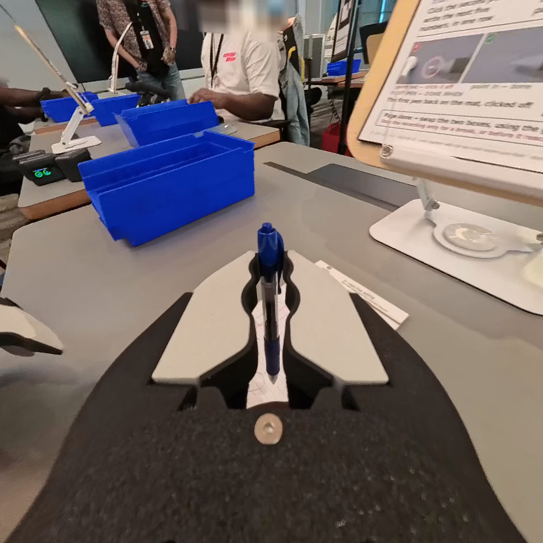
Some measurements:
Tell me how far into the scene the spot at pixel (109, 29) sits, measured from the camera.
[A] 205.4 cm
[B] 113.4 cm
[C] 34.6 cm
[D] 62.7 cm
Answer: A
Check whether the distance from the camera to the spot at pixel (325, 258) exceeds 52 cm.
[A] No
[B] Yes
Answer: A
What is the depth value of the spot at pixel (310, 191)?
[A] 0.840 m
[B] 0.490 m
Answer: B
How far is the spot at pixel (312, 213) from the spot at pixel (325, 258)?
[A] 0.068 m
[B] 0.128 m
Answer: B
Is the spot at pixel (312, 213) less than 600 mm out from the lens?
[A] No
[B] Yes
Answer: B
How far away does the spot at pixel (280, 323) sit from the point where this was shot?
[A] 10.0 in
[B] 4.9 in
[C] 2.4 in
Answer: A
